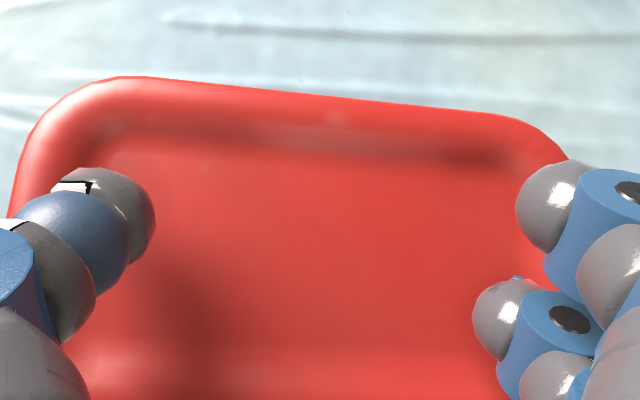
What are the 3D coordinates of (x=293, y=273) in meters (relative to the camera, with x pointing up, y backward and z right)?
(-0.021, -0.133, -0.008)

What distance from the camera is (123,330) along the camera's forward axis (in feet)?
0.41

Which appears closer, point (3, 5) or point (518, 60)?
point (3, 5)

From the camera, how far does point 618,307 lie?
3.04 inches

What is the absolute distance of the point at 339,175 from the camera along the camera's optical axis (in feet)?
0.47

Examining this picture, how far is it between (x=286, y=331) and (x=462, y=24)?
7.19 inches

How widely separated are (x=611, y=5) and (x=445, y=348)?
8.82 inches

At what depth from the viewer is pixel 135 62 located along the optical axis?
0.689 feet

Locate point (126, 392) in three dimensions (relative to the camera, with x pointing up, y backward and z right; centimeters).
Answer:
(-4.8, -11.7, -4.9)

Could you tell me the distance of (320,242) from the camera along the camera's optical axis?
0.14 meters

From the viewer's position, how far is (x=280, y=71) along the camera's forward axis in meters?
0.22

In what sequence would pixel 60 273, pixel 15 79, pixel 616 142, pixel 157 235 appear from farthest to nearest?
pixel 616 142
pixel 15 79
pixel 157 235
pixel 60 273

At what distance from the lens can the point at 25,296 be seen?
7.3 centimetres

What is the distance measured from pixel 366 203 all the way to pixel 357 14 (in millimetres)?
128

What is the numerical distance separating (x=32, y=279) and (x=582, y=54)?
10.33 inches

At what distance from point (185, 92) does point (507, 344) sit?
0.11 m

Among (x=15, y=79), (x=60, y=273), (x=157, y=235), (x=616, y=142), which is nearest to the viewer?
(x=60, y=273)

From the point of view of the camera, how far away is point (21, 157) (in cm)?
12.8

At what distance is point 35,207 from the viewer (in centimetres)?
9.1

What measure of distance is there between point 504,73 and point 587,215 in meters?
0.17

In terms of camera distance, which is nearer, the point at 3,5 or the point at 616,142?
the point at 3,5

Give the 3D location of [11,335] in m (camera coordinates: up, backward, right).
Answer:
(-0.019, -0.064, -0.042)
